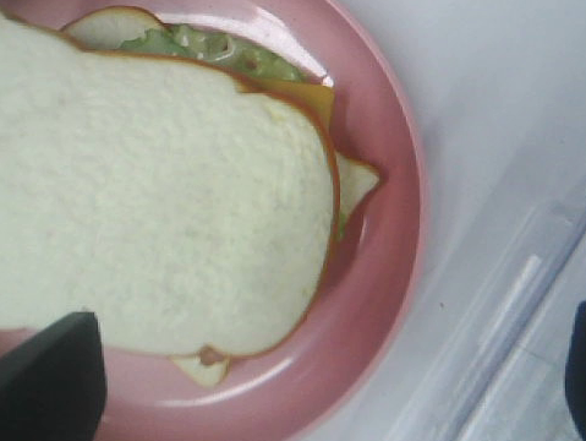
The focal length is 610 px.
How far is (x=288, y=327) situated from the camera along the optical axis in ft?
0.729

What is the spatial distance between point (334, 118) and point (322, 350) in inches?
3.68

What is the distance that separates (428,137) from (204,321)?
0.115 meters

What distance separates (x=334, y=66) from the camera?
0.238 metres

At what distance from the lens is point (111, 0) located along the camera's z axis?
9.43 inches

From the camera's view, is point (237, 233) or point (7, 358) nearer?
point (7, 358)

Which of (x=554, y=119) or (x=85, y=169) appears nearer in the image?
(x=85, y=169)

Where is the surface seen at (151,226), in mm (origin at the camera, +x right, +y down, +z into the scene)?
(-48, 2, 211)

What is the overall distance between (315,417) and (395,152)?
0.104m

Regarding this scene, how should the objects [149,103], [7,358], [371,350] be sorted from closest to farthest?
1. [7,358]
2. [149,103]
3. [371,350]

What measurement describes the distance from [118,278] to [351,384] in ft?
0.304

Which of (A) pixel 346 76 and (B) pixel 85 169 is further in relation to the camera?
(A) pixel 346 76

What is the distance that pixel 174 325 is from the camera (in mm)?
222

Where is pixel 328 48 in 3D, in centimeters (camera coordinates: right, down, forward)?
(1.4, -6.7, 23.4)

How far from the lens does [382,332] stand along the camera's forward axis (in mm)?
230

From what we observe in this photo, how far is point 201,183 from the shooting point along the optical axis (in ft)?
0.687

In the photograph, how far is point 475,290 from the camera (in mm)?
255

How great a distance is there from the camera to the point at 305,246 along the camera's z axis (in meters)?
0.215

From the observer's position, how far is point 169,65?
0.671ft

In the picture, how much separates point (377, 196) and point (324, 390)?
0.078 metres

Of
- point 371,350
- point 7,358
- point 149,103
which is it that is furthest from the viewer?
point 371,350

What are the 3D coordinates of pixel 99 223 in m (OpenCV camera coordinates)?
(-0.065, 0.001, 0.211)
